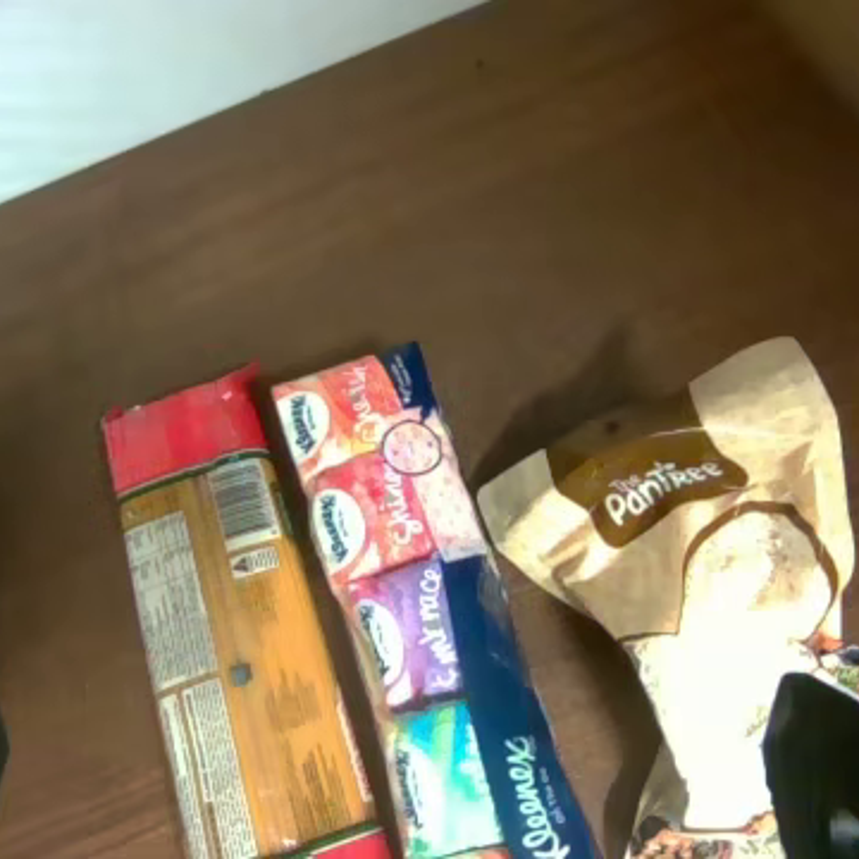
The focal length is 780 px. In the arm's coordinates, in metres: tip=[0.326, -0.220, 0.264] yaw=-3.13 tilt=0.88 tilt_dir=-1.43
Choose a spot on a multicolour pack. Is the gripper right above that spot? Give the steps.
Multicolour pack: at (485, 800)
Going straight down, the gripper lands at: (473, 763)
Offset right in the picture ~ 0.004 m
Offset up in the picture ~ -0.012 m
Picture right, in the arm's axes = (cos(yaw), sin(yaw)) = (cos(-3.13), sin(-3.13)) = (-1.000, -0.012)
Picture up, in the arm's axes = (-sin(yaw), cos(yaw)) = (0.012, -1.000)
Move = offset right * picture right + offset up * picture up = 0.004 * (-1.000, -0.012) + (-0.012) * (0.012, -1.000) = (-0.004, 0.012) m
New position = tip + move = (0.326, -0.220) + (-0.004, 0.012) = (0.322, -0.208) m
Length of the move = sqrt((-0.004)**2 + 0.012**2) = 0.013 m
Lined up (within 0.02 m)? 0.013 < 0.02, so yes
